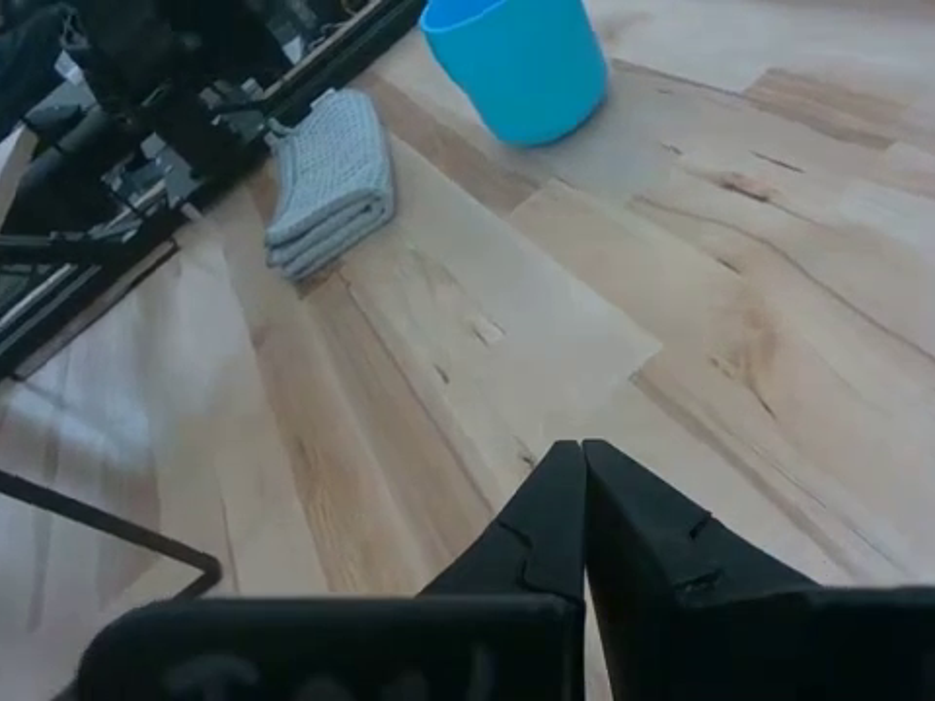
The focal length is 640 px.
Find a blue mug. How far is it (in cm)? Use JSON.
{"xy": [519, 63], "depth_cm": 34.2}
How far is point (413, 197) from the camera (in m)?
0.44
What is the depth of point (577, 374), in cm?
27.7
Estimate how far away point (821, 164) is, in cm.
27.9
